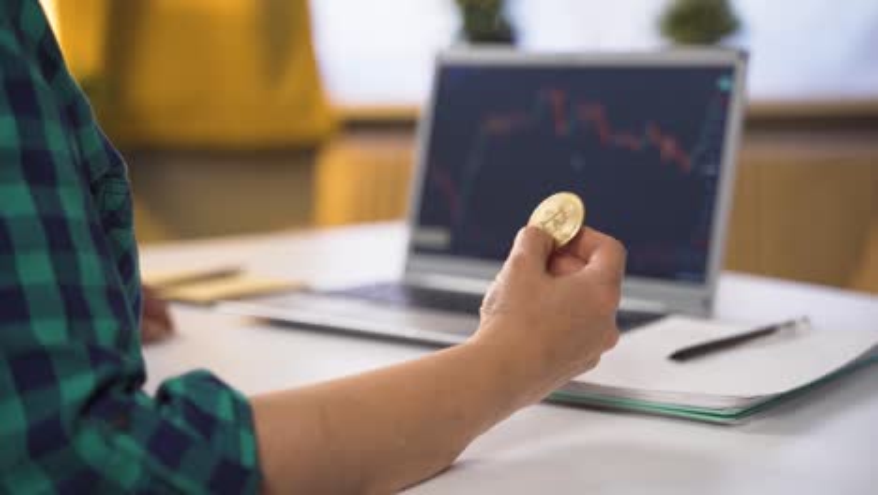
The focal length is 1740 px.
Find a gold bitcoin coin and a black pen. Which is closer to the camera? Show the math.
Gold bitcoin coin: pixel (560, 216), depth ≈ 114.5 cm
Black pen: pixel (732, 340), depth ≈ 126.4 cm
Depths: 114.5 < 126.4
Answer: gold bitcoin coin
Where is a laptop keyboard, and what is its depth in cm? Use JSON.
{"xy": [458, 302], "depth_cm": 150.8}
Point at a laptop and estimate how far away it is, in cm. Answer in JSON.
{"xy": [541, 154], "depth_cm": 160.6}
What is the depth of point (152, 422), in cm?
93.6
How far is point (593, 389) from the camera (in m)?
1.18
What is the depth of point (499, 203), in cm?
162.3
